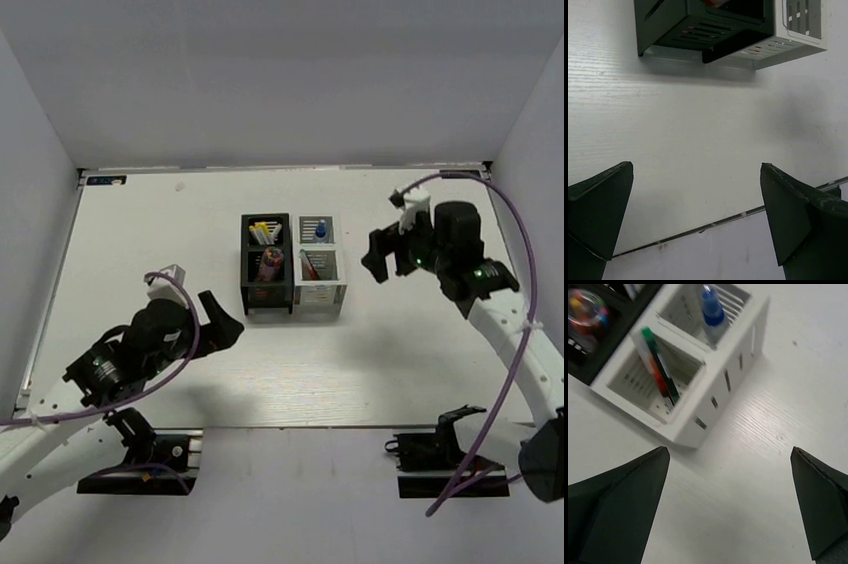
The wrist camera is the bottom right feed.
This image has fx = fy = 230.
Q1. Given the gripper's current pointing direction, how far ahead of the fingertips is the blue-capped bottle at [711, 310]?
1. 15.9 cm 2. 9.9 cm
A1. 1

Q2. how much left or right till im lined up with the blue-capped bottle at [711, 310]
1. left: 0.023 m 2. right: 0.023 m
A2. 1

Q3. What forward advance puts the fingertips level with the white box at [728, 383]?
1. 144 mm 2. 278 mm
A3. 1

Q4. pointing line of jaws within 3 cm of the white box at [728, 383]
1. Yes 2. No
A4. 2

